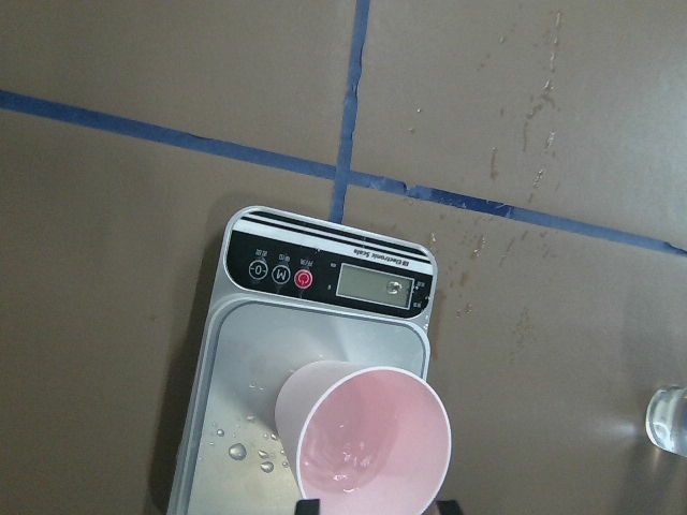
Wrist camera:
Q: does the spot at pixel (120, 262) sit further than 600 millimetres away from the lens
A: No.
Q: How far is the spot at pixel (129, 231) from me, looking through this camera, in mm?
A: Around 297 millimetres.
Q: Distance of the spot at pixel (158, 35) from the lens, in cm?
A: Around 30.3 centimetres.
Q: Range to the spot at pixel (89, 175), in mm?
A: Around 290 millimetres.
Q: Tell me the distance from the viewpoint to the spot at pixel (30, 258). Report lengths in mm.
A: Around 279 millimetres.
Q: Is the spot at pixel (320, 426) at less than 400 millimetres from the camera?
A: Yes.
